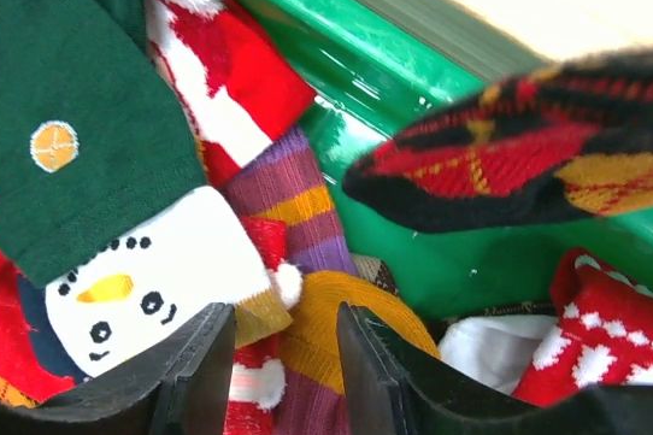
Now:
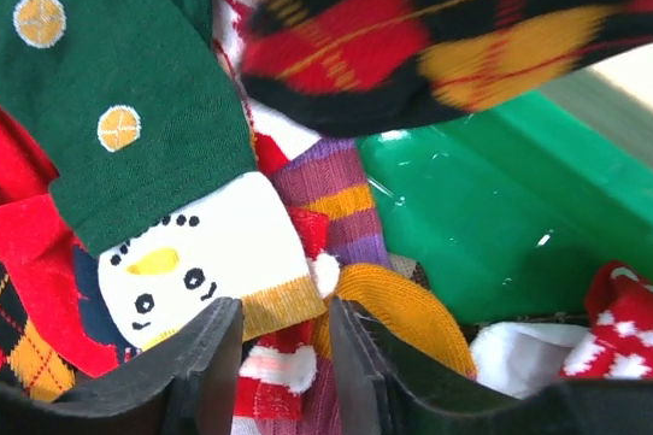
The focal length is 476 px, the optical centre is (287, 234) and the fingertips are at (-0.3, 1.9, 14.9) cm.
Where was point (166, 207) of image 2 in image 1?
[113, 231]
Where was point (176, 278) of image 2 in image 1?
[132, 304]
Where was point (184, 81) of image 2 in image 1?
[121, 91]
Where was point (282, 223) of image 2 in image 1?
[238, 237]
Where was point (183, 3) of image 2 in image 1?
[112, 5]
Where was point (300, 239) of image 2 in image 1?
[258, 250]
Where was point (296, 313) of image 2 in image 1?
[262, 328]
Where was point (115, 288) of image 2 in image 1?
[66, 319]
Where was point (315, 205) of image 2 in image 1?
[271, 212]
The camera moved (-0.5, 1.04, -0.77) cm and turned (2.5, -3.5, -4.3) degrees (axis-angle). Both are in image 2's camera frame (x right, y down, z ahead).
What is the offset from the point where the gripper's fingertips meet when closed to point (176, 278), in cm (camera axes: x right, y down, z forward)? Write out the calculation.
In image 1: (132, 304)
Lens distortion: small
With the camera's turn undone = (132, 304) rotated by (-2.5, 3.5, 4.3) degrees = (157, 313)
Disparity in y = 313 - 278 = 35 px
Pixels from centre = 313 - 234 = 79 px
Depth = (focal length × move down - pixels from centre × move ahead) / disparity = (476 × 1.04 - 79 × (-0.77)) / 35 = (495.04 - (-60.83)) / 35 = 555.87 / 35 = 15.9 cm
Right of the camera = (x - centre x) × depth / focal length = (176 - 287) × 15.9 / 476 = -3.7 cm
Down from the camera = (y - centre y) × depth / focal length = (278 - 234) × 15.9 / 476 = 1.5 cm
From the fingertips = (right, down, depth) - fingertips = (-3.7, 1.5, 15.9) - (-0.3, 1.9, 14.9) = (-3.4, -0.4, 1.0) cm
Would the fingertips close on that exact spot? maybe
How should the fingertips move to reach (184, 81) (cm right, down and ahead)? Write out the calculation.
In image 1: (121, 91)
Lens distortion: small
With the camera's turn undone = (121, 91) rotated by (-2.5, 3.5, 4.3) degrees = (165, 105)
Disparity in y = 105 - 81 = 24 px
Pixels from centre = 105 - 234 = -129 px
Depth = (focal length × move down - pixels from centre × move ahead) / disparity = (476 × 1.04 - (-129) × (-0.77)) / 24 = (495.04 - 99.33) / 24 = 395.71 / 24 = 16.5 cm
Right of the camera = (x - centre x) × depth / focal length = (184 - 287) × 16.5 / 476 = -3.6 cm
Down from the camera = (y - centre y) × depth / focal length = (81 - 234) × 16.5 / 476 = -5.3 cm
From the fingertips = (right, down, depth) - fingertips = (-3.6, -5.3, 16.5) - (-0.3, 1.9, 14.9) = (-3.3, -7.2, 1.6) cm
Would the fingertips close on that exact spot? no
